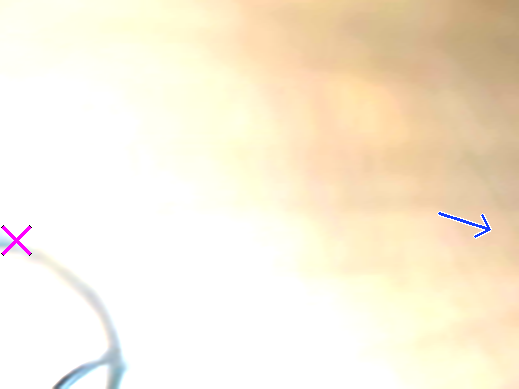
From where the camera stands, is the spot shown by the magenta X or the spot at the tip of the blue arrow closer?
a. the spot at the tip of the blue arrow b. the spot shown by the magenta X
b. the spot shown by the magenta X
